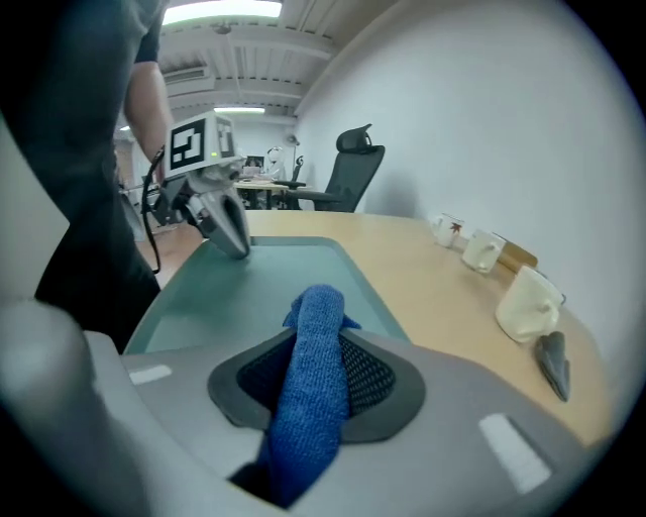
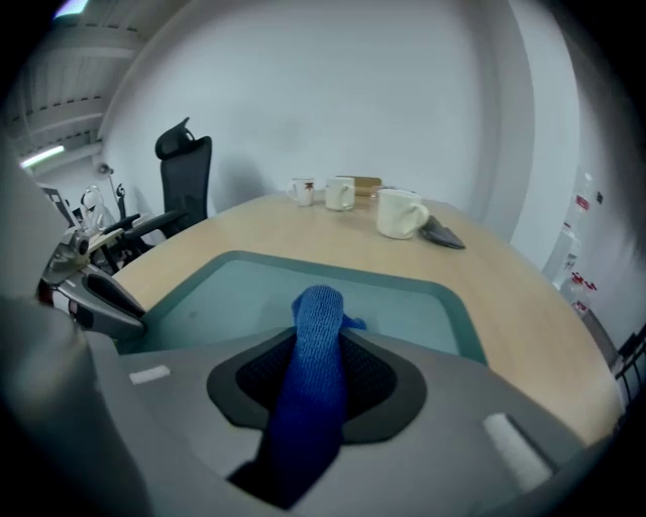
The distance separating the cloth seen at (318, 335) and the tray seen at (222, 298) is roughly 0.14 meters.
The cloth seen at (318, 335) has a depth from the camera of 0.09 meters.
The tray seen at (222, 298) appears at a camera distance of 0.16 meters.
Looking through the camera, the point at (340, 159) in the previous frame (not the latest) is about 1.01 meters away.
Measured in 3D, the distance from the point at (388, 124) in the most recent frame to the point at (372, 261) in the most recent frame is 0.79 meters.
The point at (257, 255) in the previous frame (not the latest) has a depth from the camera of 0.24 meters.
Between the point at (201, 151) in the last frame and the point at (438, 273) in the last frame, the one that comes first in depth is the point at (438, 273) in the last frame.
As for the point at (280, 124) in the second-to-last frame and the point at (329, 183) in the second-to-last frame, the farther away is the point at (280, 124) in the second-to-last frame.
